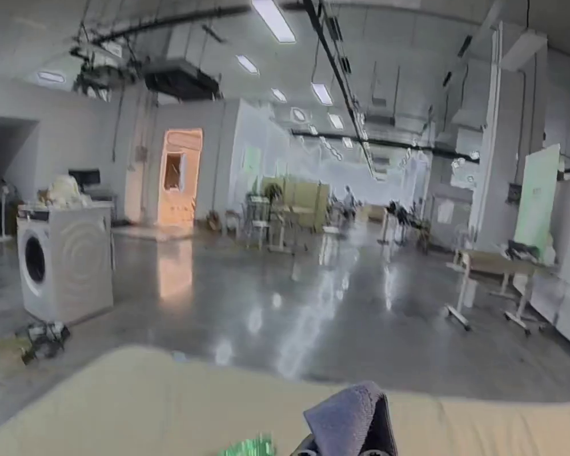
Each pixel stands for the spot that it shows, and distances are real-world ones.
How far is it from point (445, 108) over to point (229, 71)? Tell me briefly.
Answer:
The real-world distance between point (445, 108) and point (229, 71) is approximately 530cm.
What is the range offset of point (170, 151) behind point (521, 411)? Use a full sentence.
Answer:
The camera's distance to point (170, 151) is greater than its distance to point (521, 411) by 682cm.
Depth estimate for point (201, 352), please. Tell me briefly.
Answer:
The z-distance from the camera to point (201, 352) is 195cm.
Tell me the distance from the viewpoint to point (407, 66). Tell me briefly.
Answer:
The z-distance from the camera to point (407, 66) is 718cm.
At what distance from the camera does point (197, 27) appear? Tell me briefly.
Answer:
The image puts point (197, 27) at a depth of 664cm.
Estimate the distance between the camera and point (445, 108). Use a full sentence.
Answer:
The distance between the camera and point (445, 108) comes out to 735cm.
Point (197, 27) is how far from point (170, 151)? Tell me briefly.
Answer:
The 3D distance between point (170, 151) and point (197, 27) comes to 301cm.
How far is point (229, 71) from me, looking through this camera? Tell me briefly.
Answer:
Point (229, 71) lies at roughly 720cm from the camera.
